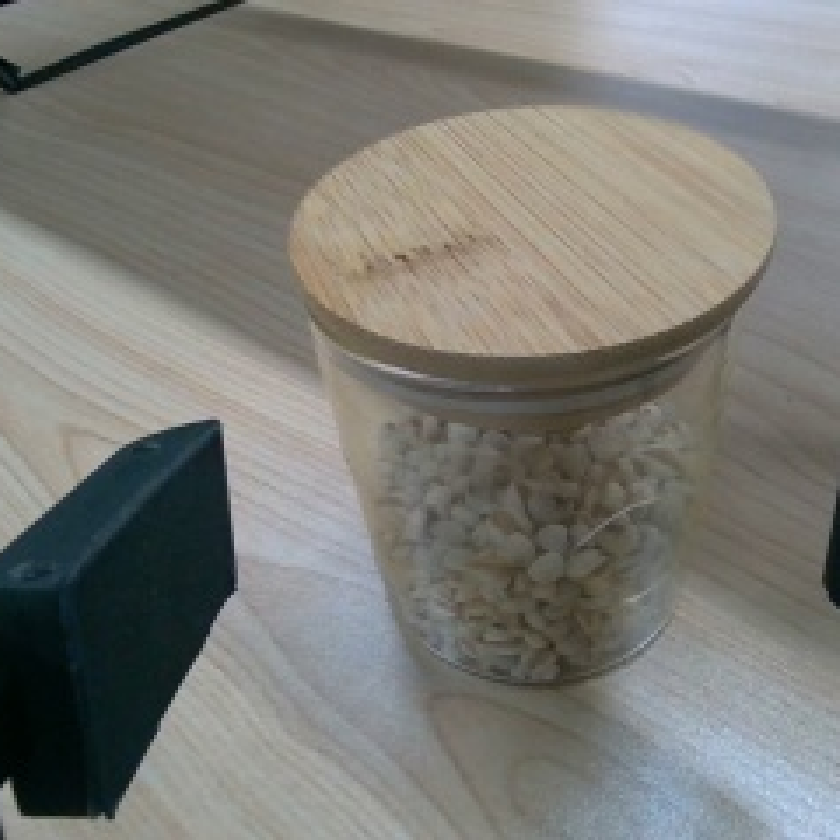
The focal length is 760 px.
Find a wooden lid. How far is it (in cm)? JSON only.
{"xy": [530, 243], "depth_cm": 9.9}
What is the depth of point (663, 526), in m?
0.115
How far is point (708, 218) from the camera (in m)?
0.100
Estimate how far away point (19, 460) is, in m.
0.199
